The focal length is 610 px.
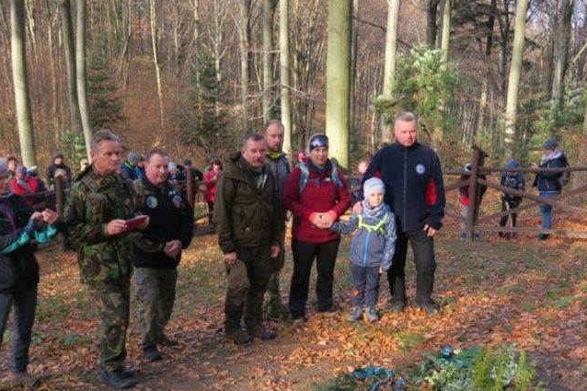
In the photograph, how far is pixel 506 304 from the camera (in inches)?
253

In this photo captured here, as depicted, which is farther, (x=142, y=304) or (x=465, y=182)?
(x=465, y=182)

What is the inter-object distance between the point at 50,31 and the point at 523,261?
31.6 metres

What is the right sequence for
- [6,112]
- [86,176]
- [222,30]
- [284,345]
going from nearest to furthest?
1. [86,176]
2. [284,345]
3. [6,112]
4. [222,30]

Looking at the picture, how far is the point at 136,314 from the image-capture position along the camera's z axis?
7051 mm

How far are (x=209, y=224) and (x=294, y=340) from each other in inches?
319

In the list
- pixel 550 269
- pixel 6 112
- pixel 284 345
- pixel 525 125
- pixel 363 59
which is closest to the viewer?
pixel 284 345

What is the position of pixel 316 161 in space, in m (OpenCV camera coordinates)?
(0.21, -0.31, 5.73)

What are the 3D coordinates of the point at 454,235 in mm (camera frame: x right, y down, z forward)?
(3068, 763, 11457)

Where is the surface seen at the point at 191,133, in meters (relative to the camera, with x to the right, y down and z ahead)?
(-4.68, -2.78, 28.66)

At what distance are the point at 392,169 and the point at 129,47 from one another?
38785mm

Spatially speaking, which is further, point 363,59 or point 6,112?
point 363,59

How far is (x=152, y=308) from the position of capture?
5.17 metres

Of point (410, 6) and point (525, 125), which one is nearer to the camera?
point (525, 125)

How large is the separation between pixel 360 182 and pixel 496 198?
22.2ft

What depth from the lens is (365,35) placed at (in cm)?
4143

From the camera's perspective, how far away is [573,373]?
4523 mm

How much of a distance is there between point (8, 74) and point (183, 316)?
104ft

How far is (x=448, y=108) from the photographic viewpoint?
2103 cm

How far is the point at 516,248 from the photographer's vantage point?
974 centimetres

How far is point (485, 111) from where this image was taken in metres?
32.5

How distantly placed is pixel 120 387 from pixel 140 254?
1073mm

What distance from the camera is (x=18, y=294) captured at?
448 centimetres
